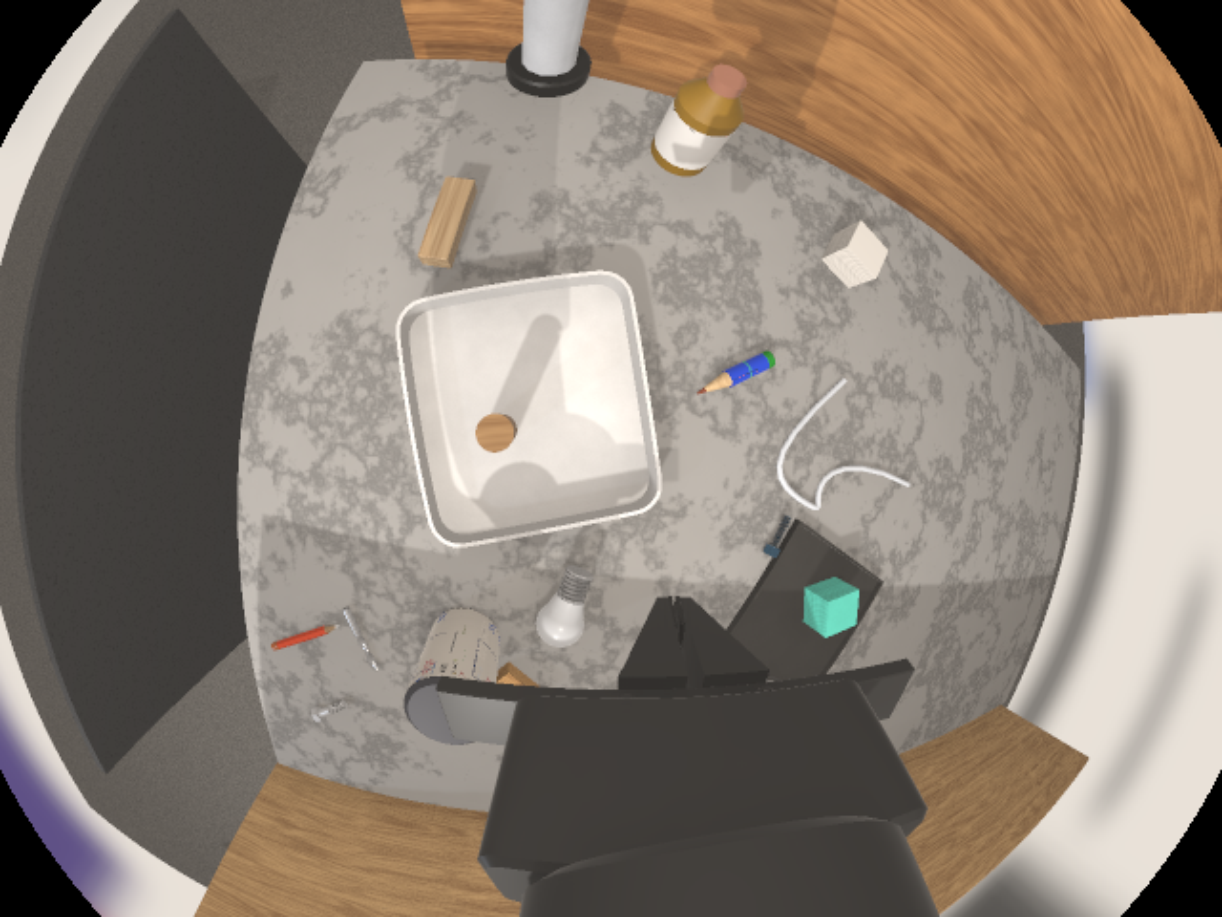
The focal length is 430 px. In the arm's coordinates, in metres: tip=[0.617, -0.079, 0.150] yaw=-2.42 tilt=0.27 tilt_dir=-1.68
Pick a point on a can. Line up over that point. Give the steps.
Can: pixel (455, 656)
Going straight down, the gripper lands at: (585, 494)
Error right in the picture: about -0.110 m
Error up in the picture: about -0.105 m
Picture right, in the arm's axes = (cos(yaw), sin(yaw)) = (cos(-2.42), sin(-2.42)) = (-0.751, -0.661)
Picture up, in the arm's axes = (-sin(yaw), cos(yaw)) = (0.661, -0.751)
Move = error right * picture right + error up * picture up = -0.110 * (-0.751, -0.661) + (-0.105) * (0.661, -0.751) = (0.013, 0.152) m
New position = tip + move = (0.617, -0.079) + (0.013, 0.152) = (0.630, 0.073) m
Length of the move = sqrt(0.013^2 + 0.152^2) = 0.153 m
Lined up already (within 0.02 m)? 0.153 >= 0.02, so no
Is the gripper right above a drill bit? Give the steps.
Drill bit: pixel (358, 635)
Going straight down, the gripper lands at: (585, 494)
Error right in the picture: about -0.226 m
Error up in the picture: about -0.137 m
Picture right, in the arm's axes = (cos(yaw), sin(yaw)) = (cos(-2.42), sin(-2.42)) = (-0.751, -0.661)
Picture up, in the arm's axes = (-sin(yaw), cos(yaw)) = (0.661, -0.751)
Move = error right * picture right + error up * picture up = -0.226 * (-0.751, -0.661) + (-0.137) * (0.661, -0.751) = (0.079, 0.252) m
New position = tip + move = (0.617, -0.079) + (0.079, 0.252) = (0.696, 0.173) m
Length of the move = sqrt(0.079^2 + 0.252^2) = 0.264 m
Lined up (within 0.02 m)? 0.264 >= 0.02, so no
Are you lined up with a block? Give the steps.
Block: pixel (447, 222)
Going straight down, the gripper lands at: (585, 494)
Error right in the picture: about -0.124 m
Error up in the picture: about 0.236 m
Picture right, in the arm's axes = (cos(yaw), sin(yaw)) = (cos(-2.42), sin(-2.42)) = (-0.751, -0.661)
Picture up, in the arm's axes = (-sin(yaw), cos(yaw)) = (0.661, -0.751)
Move = error right * picture right + error up * picture up = -0.124 * (-0.751, -0.661) + 0.236 * (0.661, -0.751) = (0.249, -0.095) m
New position = tip + move = (0.617, -0.079) + (0.249, -0.095) = (0.866, -0.174) m
Length of the move = sqrt(0.249^2 + (-0.095)^2) = 0.267 m
Lined up (within 0.02 m)? 0.267 >= 0.02, so no
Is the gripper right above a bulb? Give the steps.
Bulb: pixel (566, 610)
Going straight down, the gripper lands at: (585, 494)
Error right in the picture: about -0.022 m
Error up in the picture: about -0.094 m
Picture right, in the arm's axes = (cos(yaw), sin(yaw)) = (cos(-2.42), sin(-2.42)) = (-0.751, -0.661)
Picture up, in the arm's axes = (-sin(yaw), cos(yaw)) = (0.661, -0.751)
Move = error right * picture right + error up * picture up = -0.022 * (-0.751, -0.661) + (-0.094) * (0.661, -0.751) = (-0.046, 0.085) m
New position = tip + move = (0.617, -0.079) + (-0.046, 0.085) = (0.571, 0.006) m
Length of the move = sqrt((-0.046)^2 + 0.085^2) = 0.097 m
Lined up (within 0.02 m)? 0.097 >= 0.02, so no
